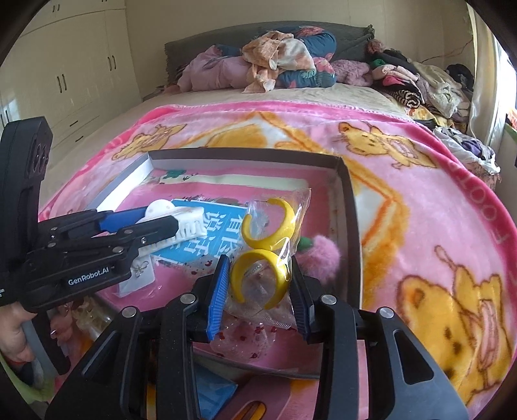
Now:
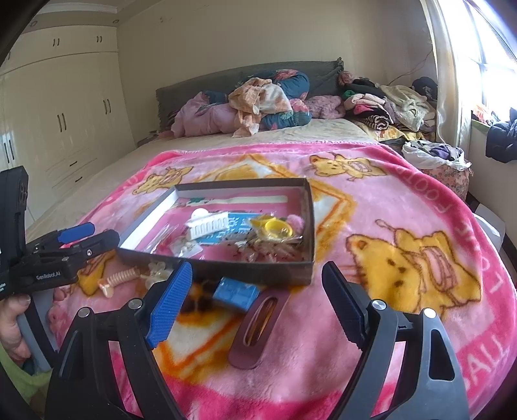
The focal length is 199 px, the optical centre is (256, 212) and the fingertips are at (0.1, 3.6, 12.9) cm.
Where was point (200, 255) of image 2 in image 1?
[149, 289]
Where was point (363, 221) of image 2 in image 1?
[420, 247]
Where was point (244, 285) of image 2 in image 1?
[206, 385]
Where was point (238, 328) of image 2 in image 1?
out of view
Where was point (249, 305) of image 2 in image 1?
[215, 414]
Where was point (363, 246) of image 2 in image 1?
[419, 301]
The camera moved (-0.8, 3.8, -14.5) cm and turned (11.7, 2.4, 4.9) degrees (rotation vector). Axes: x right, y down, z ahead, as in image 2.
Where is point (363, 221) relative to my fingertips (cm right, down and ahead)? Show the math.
In image 1: (420, 247)
Lens distortion: too large to triangulate
Depth ≈ 29.4 cm
Right of the camera ≈ 17.6 cm
Down from the camera ≈ 1.5 cm
Offset = (right, down, depth) − fingertips = (17.6, 1.5, 29.4) − (0.1, 3.6, 12.9) = (17.5, -2.1, 16.5) cm
Would closing now pinch that exact spot? no
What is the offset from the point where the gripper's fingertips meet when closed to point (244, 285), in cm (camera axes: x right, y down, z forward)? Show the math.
In image 1: (206, 385)
Lens distortion: too large to triangulate
Depth ≈ 20.2 cm
Right of the camera ≈ -1.3 cm
Down from the camera ≈ 7.8 cm
Offset = (right, down, depth) − fingertips = (-1.3, 7.8, 20.2) − (0.1, 3.6, 12.9) = (-1.4, 4.2, 7.3) cm
Would closing now pinch that exact spot? no
